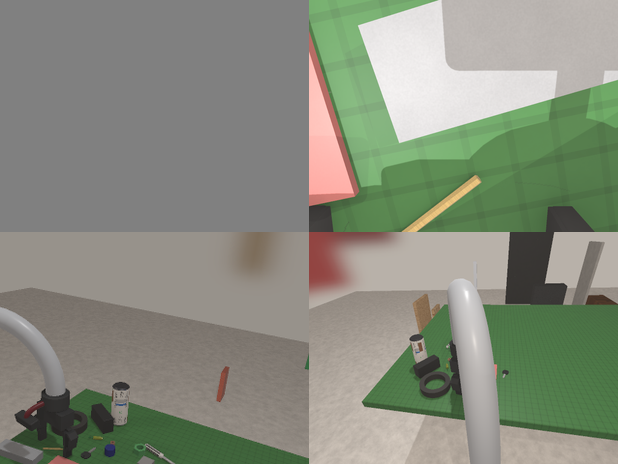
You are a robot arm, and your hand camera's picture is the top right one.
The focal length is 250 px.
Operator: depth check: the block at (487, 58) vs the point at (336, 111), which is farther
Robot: the point at (336, 111)
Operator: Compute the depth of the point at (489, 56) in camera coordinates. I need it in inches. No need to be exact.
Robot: 3 inches
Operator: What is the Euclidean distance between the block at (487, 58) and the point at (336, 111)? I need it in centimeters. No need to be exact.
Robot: 7 centimeters
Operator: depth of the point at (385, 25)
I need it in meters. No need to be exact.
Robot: 0.08 meters
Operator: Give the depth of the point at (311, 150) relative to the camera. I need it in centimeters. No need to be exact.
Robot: 11 centimeters
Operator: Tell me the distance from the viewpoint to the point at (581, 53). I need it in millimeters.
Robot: 83 millimeters
